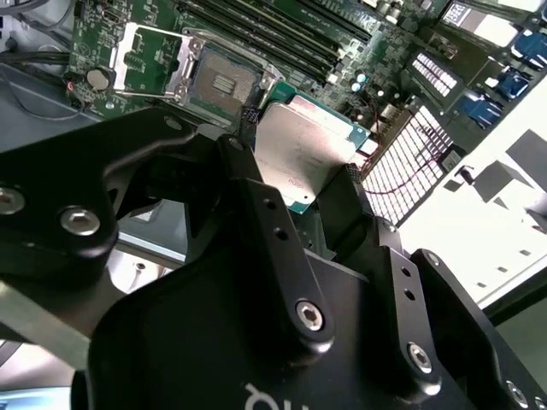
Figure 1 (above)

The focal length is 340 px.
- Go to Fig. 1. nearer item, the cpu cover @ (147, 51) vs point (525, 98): point (525, 98)
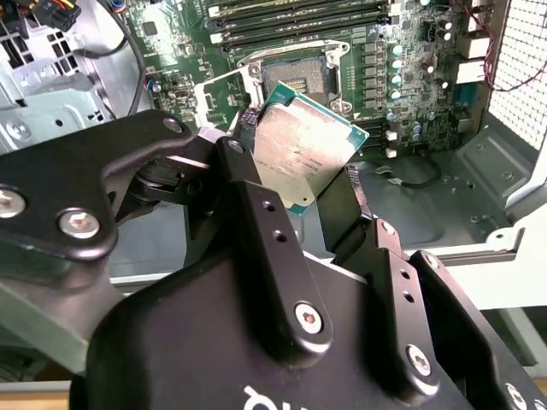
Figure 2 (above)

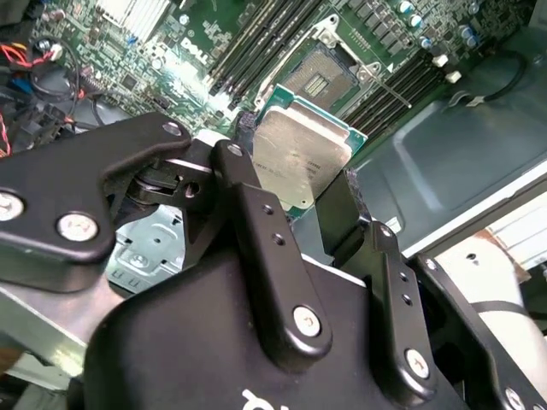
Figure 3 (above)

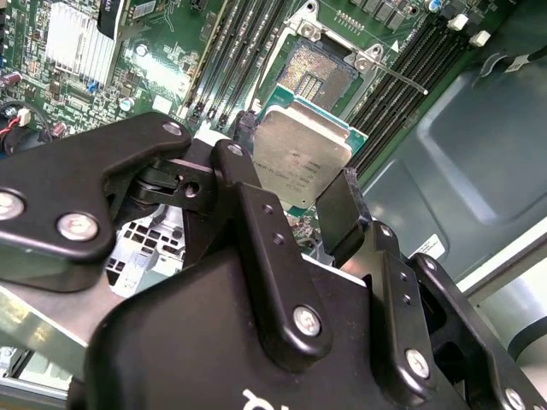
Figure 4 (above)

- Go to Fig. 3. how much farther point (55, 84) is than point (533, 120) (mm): 94
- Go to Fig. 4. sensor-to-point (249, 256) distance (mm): 77
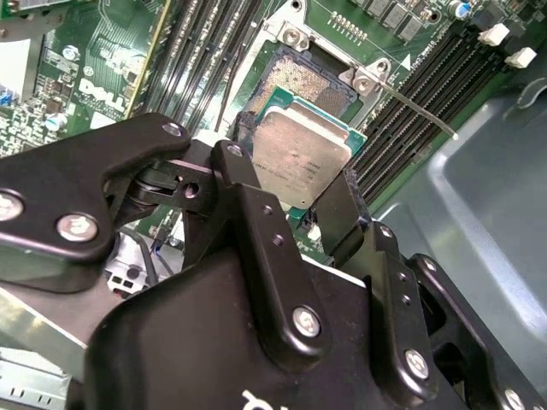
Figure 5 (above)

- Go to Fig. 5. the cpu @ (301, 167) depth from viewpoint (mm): 153
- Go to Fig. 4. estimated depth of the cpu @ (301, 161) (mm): 150
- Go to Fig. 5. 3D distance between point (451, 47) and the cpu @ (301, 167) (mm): 106
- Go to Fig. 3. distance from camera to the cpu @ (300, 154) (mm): 147
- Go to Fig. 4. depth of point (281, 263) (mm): 75
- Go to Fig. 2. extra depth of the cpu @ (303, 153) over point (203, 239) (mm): 48
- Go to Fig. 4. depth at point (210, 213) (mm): 113
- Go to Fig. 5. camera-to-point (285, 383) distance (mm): 60
